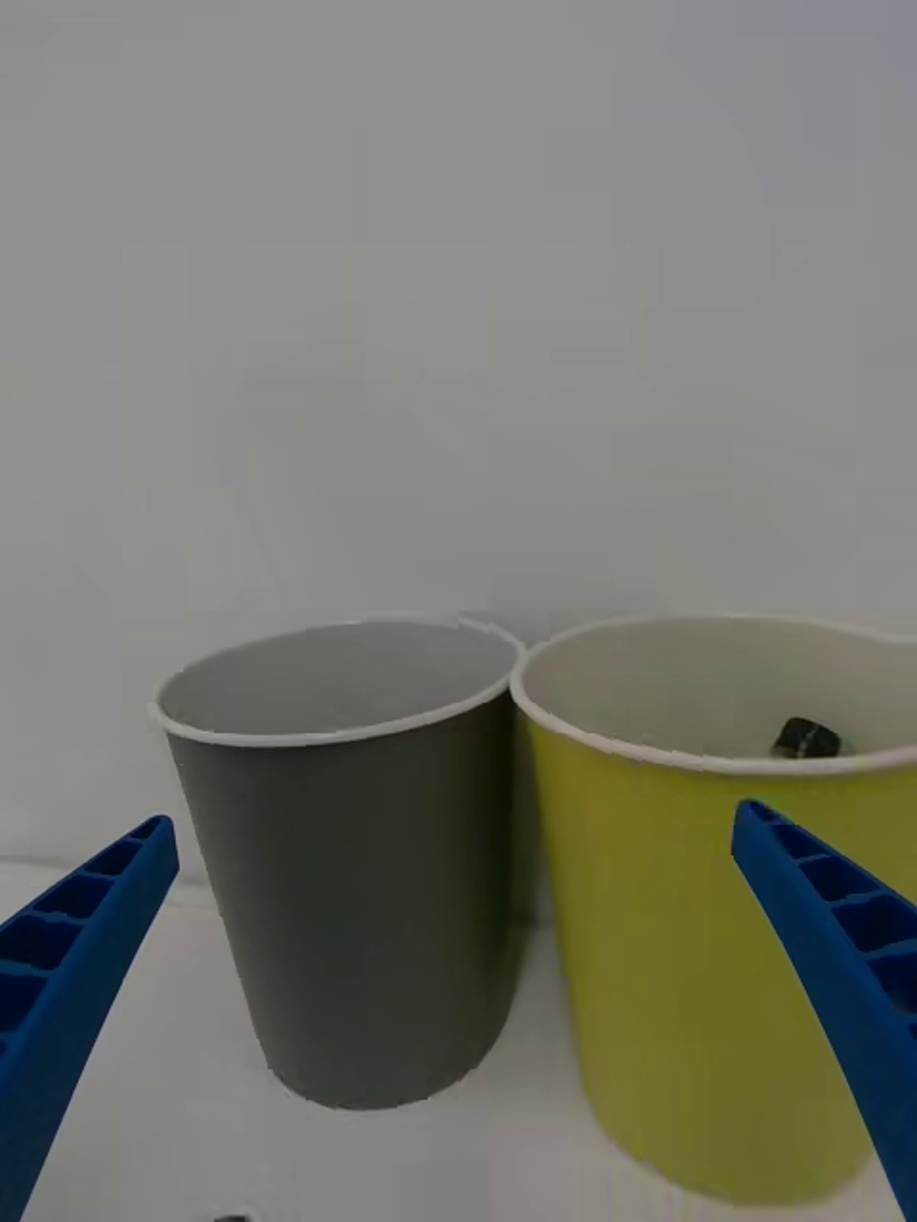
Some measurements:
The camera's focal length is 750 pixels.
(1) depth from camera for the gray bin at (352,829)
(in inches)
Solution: Approximately 13.5 inches.
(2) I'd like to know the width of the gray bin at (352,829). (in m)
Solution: Approximately 0.162 meters.
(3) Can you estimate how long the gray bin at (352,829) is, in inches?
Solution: Approximately 11.0 inches.
